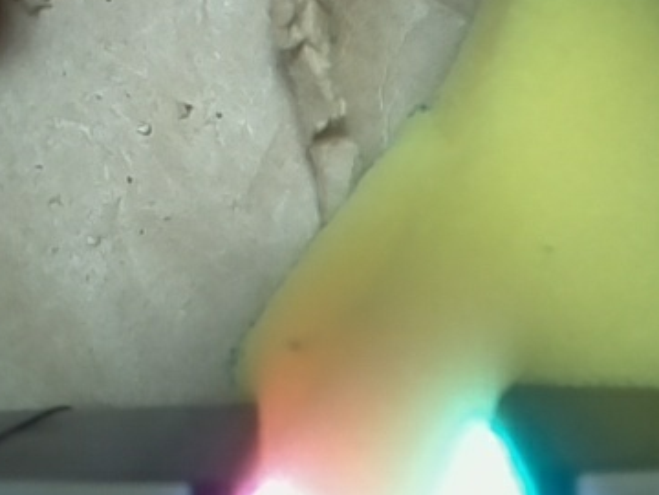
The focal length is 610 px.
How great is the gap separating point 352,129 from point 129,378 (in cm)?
3.9

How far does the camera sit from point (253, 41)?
0.239ft

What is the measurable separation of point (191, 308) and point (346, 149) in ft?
0.087

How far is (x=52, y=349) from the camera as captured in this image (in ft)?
0.224

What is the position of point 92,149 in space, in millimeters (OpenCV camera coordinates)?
(-27, -11, 70)

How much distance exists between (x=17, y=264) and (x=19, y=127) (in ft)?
0.051

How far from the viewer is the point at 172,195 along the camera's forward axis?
0.071m

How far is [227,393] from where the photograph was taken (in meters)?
0.071

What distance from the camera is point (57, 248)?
0.226 feet

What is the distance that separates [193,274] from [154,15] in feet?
0.102

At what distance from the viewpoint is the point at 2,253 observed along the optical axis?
2.68 inches

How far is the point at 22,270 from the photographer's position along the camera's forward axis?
0.224ft

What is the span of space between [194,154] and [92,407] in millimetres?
30

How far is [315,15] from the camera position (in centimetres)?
7.4

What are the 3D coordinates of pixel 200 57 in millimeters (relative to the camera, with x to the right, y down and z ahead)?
(-16, -23, 72)

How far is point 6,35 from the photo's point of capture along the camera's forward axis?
0.226 ft

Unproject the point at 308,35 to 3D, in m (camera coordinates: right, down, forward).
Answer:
(-0.003, -0.026, 0.073)
